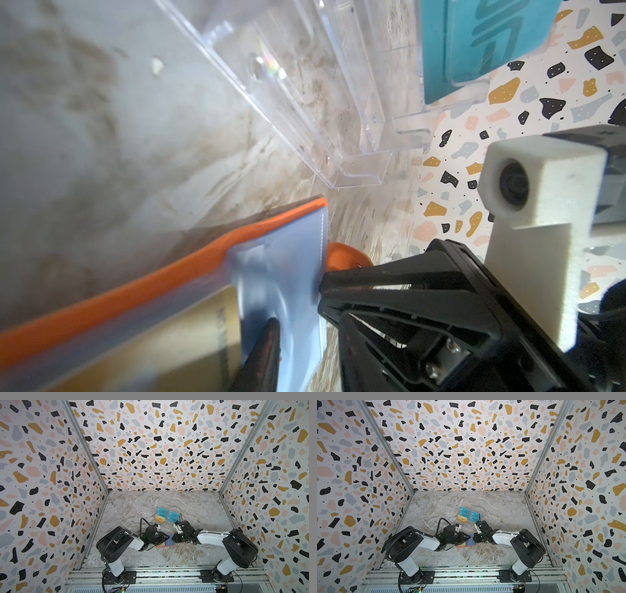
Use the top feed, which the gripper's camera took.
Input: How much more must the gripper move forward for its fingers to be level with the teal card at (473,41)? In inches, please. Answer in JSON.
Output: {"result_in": 2.2}
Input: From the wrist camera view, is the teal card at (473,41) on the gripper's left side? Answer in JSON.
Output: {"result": false}
